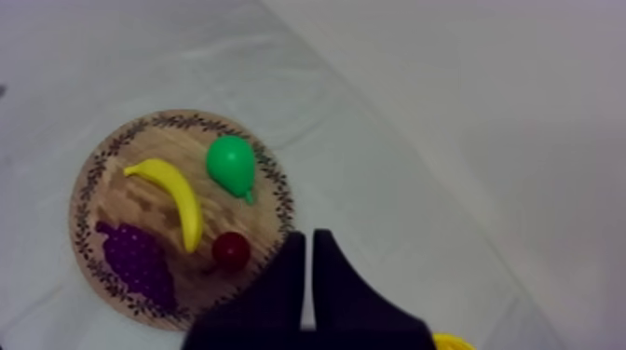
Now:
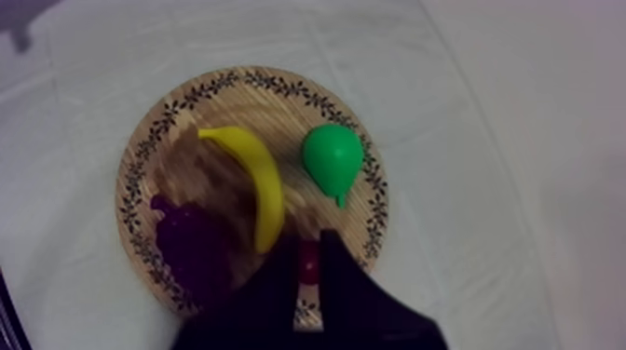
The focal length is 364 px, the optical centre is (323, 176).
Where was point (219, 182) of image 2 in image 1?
[148, 206]
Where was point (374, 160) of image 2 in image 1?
[269, 160]
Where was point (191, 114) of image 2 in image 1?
[117, 159]
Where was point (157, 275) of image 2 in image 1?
[113, 289]
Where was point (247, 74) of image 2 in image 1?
[153, 119]
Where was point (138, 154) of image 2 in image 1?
[82, 198]
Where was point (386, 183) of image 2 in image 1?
[285, 176]
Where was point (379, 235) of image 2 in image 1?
[290, 219]
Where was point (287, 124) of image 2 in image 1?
[192, 149]
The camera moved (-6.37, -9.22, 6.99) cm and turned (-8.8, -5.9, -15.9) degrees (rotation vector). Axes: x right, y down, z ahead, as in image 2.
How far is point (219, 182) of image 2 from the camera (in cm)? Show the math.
Match in image 1: (148, 206)
Lens distortion: too large to triangulate
Depth ≈ 37.9 cm
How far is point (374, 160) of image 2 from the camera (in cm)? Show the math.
Match in image 1: (269, 160)
Lens distortion: small
With the camera's turn undone = (269, 160) rotated by (8.8, 5.9, 15.9) degrees = (320, 95)
Shift in y = 95 - 160 = -65 px
Pixels from centre = 95 - 176 = -81 px
Depth = (focal length × move down - pixels from centre × move ahead) / shift = (364 × (-9.22) - (-81) × 6.99) / (-65) = (-3356.08 - (-566.19)) / (-65) = -2789.89 / (-65) = 42.9 cm
